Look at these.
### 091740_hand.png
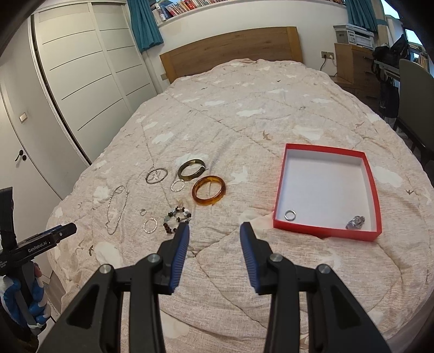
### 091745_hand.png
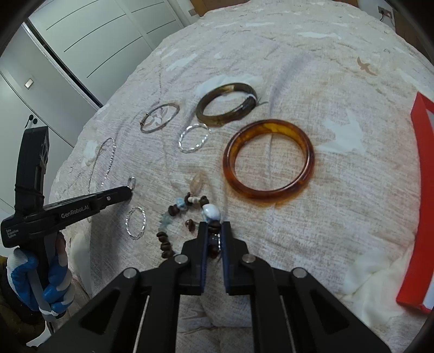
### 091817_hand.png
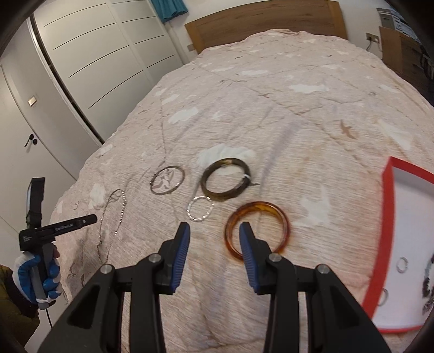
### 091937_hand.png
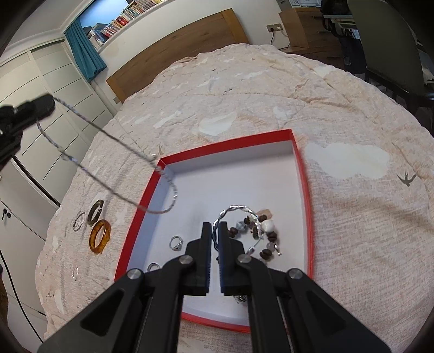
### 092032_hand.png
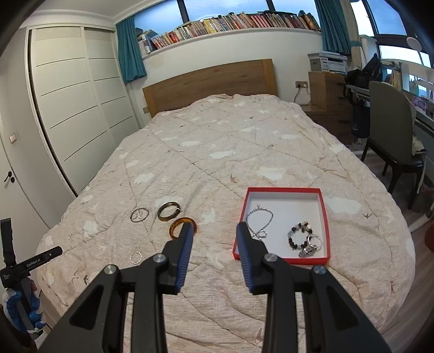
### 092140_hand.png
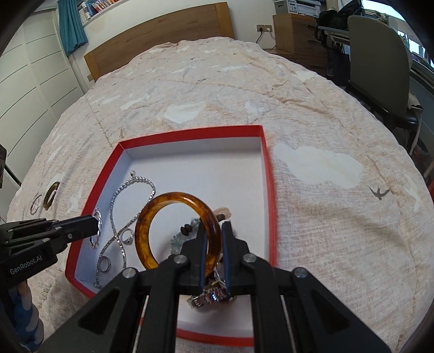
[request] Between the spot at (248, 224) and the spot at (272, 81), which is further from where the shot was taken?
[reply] the spot at (272, 81)
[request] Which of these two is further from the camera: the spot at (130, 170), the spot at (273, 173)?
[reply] the spot at (130, 170)
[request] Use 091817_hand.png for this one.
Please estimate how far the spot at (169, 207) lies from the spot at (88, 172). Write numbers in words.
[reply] forty-eight centimetres
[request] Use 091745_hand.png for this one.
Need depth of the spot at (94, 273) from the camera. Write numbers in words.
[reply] sixteen centimetres
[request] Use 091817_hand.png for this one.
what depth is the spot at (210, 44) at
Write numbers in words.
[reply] one hundred twenty-seven centimetres
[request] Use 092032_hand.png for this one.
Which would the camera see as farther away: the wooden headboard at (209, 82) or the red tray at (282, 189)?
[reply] the wooden headboard
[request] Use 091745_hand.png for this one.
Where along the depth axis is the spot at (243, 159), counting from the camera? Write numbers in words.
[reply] fourteen centimetres
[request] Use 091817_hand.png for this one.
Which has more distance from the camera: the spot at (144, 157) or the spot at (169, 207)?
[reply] the spot at (144, 157)
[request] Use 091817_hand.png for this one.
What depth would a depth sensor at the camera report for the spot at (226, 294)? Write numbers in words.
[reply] fifteen centimetres
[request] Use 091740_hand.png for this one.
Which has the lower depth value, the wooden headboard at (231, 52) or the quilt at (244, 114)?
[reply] the quilt
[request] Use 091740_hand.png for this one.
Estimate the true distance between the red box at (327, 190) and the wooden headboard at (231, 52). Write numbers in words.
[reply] one hundred seventy-six centimetres
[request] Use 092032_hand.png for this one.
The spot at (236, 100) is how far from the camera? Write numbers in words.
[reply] one hundred thirty-nine centimetres
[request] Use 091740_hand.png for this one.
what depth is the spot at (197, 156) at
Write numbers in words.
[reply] forty-seven centimetres
